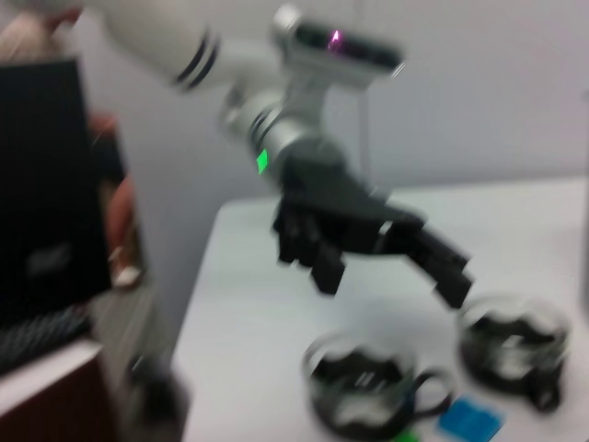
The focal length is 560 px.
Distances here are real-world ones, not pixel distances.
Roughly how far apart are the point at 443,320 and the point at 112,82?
1.960 feet

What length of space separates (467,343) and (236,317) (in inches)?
8.76

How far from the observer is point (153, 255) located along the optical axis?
0.94 m

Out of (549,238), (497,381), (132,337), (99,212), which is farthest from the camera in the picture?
(132,337)

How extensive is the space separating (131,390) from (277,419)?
1.27m

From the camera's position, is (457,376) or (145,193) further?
(145,193)

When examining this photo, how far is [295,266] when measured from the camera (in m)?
0.62

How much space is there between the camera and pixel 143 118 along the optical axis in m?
0.84

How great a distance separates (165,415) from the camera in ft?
4.64

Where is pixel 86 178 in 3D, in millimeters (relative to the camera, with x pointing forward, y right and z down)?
(745, -283, -61)

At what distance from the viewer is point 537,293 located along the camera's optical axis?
526 millimetres

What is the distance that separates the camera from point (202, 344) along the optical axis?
49.2cm

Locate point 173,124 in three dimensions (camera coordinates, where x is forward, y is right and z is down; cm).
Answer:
(84.6, -19.2, -15.0)

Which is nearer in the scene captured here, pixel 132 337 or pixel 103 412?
pixel 103 412

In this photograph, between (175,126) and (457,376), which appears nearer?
(457,376)

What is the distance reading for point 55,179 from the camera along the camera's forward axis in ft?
2.36

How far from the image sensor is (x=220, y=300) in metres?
0.56

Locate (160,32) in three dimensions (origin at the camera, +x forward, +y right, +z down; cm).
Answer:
(43.2, -10.7, -14.7)

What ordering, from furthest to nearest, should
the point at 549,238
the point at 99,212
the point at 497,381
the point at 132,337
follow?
1. the point at 132,337
2. the point at 99,212
3. the point at 549,238
4. the point at 497,381

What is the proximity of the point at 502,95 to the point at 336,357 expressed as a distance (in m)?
0.56

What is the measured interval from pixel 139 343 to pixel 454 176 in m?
1.27

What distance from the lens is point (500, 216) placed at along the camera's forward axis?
70.5 cm

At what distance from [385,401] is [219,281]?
0.30 m
